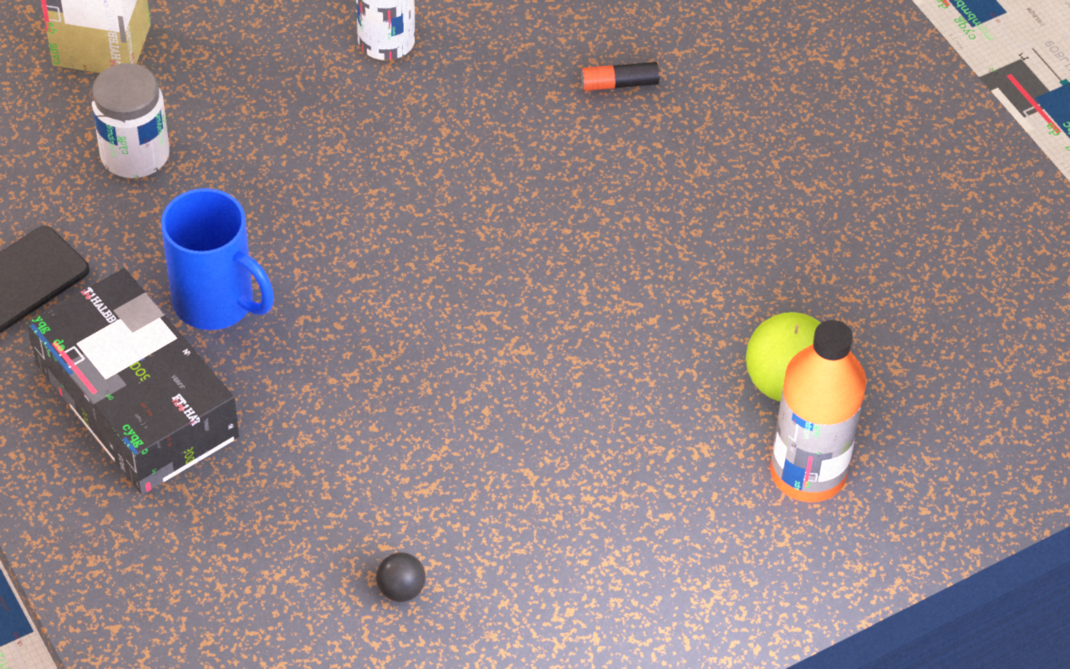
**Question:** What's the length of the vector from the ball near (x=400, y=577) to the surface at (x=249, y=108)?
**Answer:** 1.8 feet

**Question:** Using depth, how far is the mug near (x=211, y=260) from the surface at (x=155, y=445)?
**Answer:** 0.6 feet

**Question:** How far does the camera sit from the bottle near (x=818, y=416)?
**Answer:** 7.2 feet

